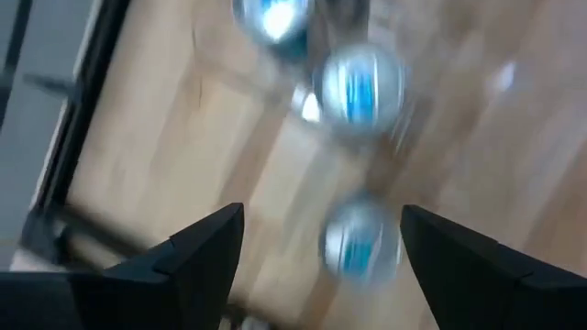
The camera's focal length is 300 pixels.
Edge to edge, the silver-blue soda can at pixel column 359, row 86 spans 0.051 m.
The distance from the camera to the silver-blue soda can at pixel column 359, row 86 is 0.165 m.
